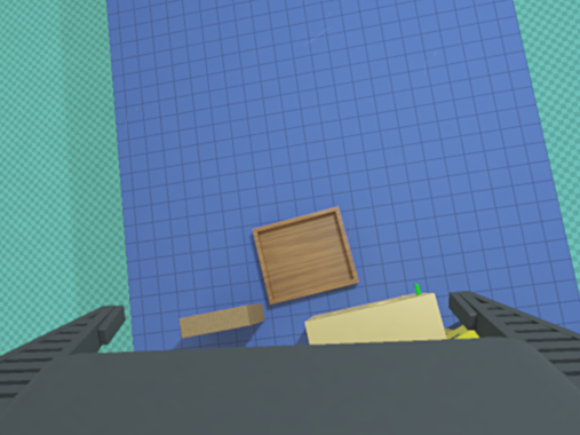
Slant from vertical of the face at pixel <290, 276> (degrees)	90
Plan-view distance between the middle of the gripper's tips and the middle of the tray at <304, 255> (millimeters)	54
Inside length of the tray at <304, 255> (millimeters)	94
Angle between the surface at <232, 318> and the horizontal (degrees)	0
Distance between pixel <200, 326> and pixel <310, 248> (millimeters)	158
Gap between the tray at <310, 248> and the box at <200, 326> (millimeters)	11
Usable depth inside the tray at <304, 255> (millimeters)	11
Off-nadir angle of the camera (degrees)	11
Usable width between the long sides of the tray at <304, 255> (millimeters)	80
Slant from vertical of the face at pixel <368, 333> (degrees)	90
